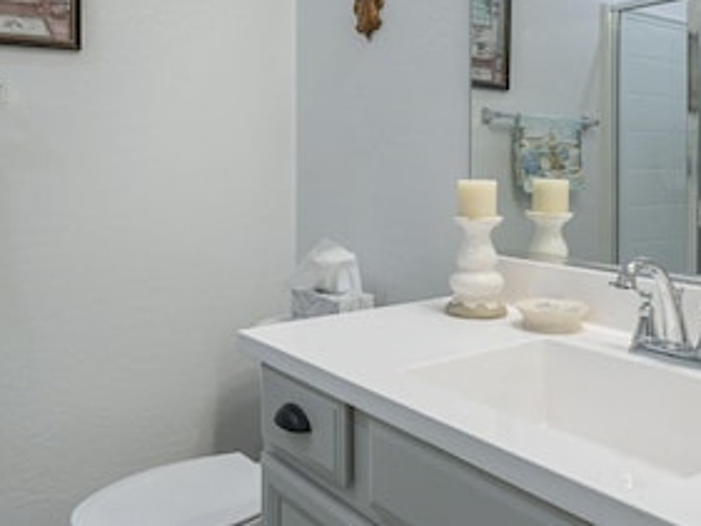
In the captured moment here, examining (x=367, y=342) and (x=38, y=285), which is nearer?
(x=367, y=342)

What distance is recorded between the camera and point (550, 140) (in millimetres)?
1464

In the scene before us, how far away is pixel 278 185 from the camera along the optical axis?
2.18 metres

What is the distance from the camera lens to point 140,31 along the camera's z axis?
6.14ft

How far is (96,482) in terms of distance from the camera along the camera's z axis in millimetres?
1990

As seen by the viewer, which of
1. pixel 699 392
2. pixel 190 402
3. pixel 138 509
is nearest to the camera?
pixel 699 392

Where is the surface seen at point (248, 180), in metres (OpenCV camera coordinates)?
(-0.30, -0.25, 2.12)

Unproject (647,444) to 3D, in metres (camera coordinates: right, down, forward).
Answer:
(0.45, 0.27, 1.14)

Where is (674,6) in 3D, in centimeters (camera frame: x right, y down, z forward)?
(56, -45, 121)

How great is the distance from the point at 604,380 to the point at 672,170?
39 cm

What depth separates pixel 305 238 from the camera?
7.22ft

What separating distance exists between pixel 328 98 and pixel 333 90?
0.10 ft

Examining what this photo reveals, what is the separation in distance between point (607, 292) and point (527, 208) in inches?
9.7

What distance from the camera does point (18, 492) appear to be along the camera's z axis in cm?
189

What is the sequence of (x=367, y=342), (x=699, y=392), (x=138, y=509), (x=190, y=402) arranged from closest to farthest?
(x=699, y=392)
(x=367, y=342)
(x=138, y=509)
(x=190, y=402)

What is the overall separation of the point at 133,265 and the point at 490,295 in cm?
100

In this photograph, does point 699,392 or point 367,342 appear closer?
point 699,392

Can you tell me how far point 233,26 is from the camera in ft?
6.62

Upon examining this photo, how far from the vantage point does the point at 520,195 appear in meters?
1.53

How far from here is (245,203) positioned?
6.98ft

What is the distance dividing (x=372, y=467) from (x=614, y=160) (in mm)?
735

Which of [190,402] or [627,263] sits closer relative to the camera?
[627,263]

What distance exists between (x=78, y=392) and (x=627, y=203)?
142 cm
